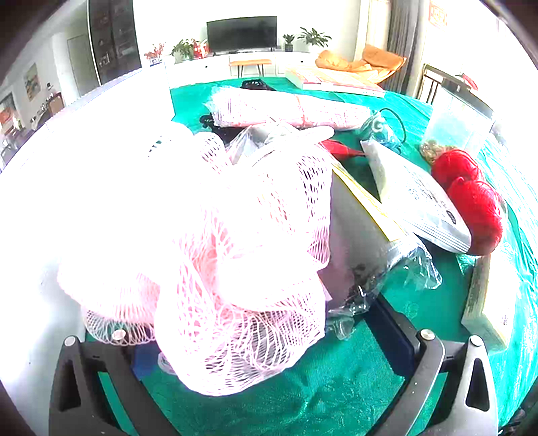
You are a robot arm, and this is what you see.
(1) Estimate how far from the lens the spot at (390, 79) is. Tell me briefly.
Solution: Around 1706 mm.
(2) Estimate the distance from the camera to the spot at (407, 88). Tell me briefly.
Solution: I'd estimate 1625 mm.
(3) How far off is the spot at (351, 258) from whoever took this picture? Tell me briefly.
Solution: 73 mm or so.
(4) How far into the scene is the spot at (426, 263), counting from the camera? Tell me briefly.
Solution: The camera is 77 mm from the spot at (426, 263).
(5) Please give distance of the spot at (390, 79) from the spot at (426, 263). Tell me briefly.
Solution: Roughly 2816 mm.
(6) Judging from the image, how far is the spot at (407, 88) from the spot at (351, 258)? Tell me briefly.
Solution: It's about 2787 mm.
